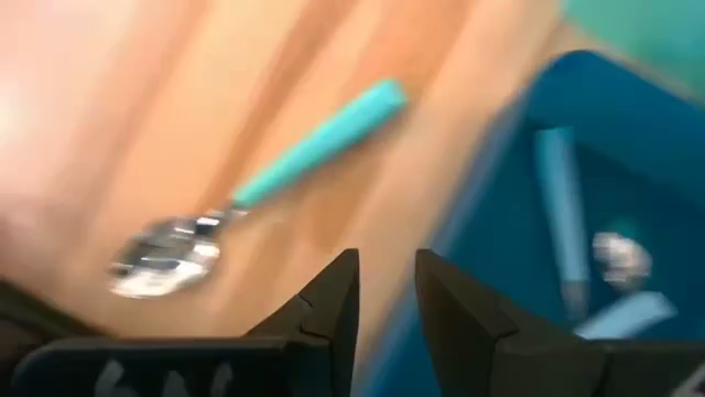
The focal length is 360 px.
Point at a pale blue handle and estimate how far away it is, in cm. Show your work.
Pixel: (556, 165)
Edge pixels: (552, 129), (571, 281)
Size in the image = sqrt((571 - 552)**2 + (281 - 129)**2) = 153 px
Physical size ~ 9.1 cm
Distance from the camera = focal length * physical size / size in the image = 360 * 9.1 / 153 = 21.4 cm
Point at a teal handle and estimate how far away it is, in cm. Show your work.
Pixel: (364, 115)
Edge pixels: (233, 204), (400, 89)
Size in the image = sqrt((400 - 233)**2 + (204 - 89)**2) = 203 px
Physical size ~ 12.0 cm
Distance from the camera = focal length * physical size / size in the image = 360 * 12.0 / 203 = 21.3 cm
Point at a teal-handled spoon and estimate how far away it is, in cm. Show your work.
Pixel: (167, 258)
Edge pixels: (112, 291), (386, 120)
Size in the image = sqrt((386 - 112)**2 + (291 - 120)**2) = 323 px
Physical size ~ 19.8 cm
Distance from the camera = focal length * physical size / size in the image = 360 * 19.8 / 323 = 22.1 cm
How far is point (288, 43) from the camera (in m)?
0.207
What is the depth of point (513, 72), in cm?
20.8
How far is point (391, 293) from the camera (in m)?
0.219
